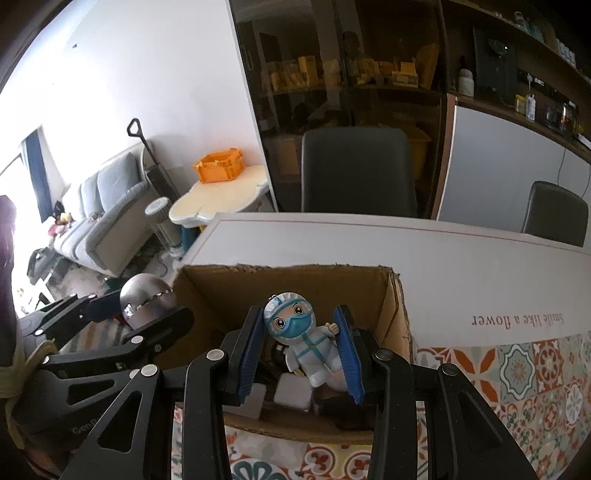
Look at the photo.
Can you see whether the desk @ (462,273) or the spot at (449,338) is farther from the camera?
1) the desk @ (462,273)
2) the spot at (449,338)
1)
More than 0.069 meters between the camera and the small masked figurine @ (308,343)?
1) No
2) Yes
2)
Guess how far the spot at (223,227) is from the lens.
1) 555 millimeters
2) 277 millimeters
1)
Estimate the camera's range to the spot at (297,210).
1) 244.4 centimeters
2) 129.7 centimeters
2)
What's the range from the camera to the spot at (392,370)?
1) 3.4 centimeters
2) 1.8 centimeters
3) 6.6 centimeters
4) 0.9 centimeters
3)
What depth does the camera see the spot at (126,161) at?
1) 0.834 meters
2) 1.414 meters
2)
